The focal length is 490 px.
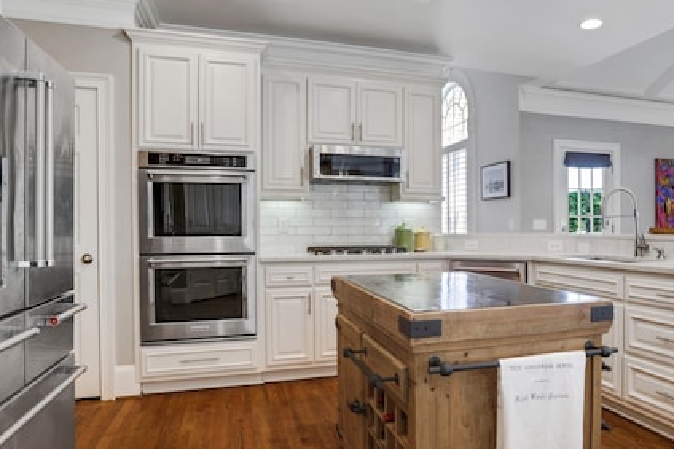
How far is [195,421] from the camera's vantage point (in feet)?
9.90

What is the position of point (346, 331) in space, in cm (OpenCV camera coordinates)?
(5, 50, 227)

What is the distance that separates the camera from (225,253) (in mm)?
3537

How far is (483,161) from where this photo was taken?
4.98 metres

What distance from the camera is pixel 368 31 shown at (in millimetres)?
3944

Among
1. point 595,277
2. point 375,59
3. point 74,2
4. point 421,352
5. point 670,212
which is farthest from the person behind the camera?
point 670,212

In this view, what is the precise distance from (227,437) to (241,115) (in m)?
2.12

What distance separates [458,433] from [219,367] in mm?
2437

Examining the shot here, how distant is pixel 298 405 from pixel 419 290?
66.9 inches

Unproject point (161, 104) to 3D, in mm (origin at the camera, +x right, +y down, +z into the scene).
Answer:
(-1165, -815, 3511)

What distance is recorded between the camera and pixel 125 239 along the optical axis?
3.50 meters

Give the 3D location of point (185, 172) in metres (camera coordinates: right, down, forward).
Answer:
(-1.01, -0.35, 3.50)

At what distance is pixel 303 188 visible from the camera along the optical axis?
13.3 feet

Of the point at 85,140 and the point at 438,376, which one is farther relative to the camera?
the point at 85,140

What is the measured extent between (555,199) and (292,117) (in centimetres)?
356

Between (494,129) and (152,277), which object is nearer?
(152,277)

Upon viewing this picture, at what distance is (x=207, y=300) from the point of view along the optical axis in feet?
11.6

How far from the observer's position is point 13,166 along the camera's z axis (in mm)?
1631

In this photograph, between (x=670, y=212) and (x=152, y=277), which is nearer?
(x=152, y=277)

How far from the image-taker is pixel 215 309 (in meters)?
3.55

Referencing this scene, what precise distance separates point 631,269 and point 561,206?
11.5 feet

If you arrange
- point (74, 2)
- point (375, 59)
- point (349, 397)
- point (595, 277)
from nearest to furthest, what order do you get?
point (349, 397), point (595, 277), point (74, 2), point (375, 59)

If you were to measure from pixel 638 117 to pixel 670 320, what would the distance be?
485 centimetres
